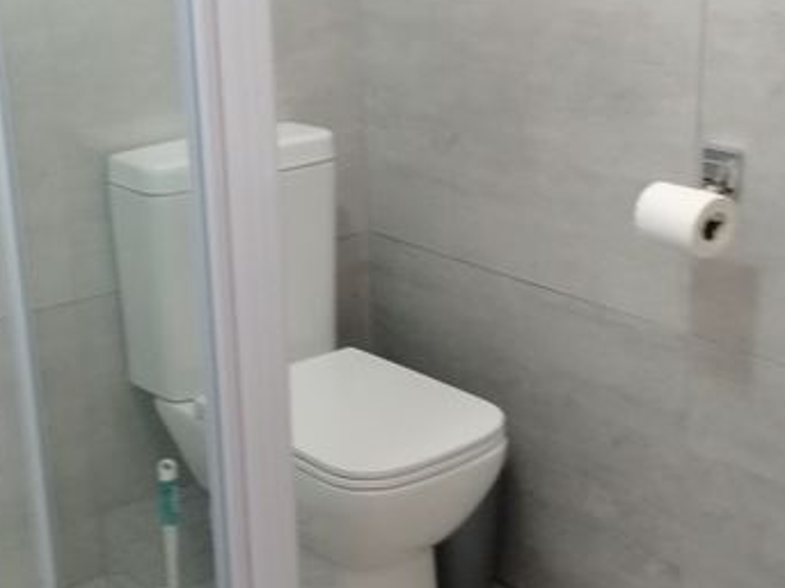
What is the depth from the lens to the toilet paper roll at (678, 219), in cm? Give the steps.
Edge pixels: (635, 199), (733, 232)
Physical size across the view ≈ 14.4 cm
Apparent size = √((733 − 635)² + (232 − 199)²) = 103 px
Focal length ≈ 1370 px
Distance from the camera = focal length × physical size / apparent size = 1370 × 14.4 / 103 = 191.5 cm
